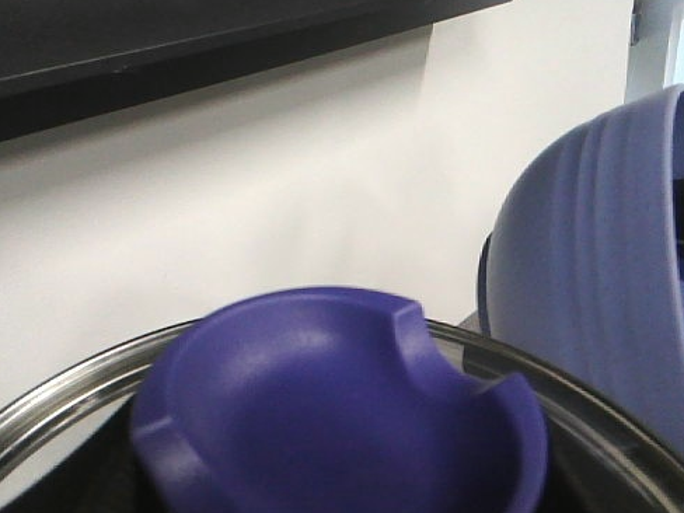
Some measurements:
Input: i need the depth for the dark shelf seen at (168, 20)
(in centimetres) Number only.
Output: 28.7
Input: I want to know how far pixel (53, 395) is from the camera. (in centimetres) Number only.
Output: 16.5
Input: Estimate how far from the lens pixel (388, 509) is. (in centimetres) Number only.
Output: 10.0
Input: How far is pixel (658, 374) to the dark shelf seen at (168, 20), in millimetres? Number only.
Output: 227
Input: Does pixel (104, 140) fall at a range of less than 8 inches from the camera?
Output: nope
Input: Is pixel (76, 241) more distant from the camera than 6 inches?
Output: yep
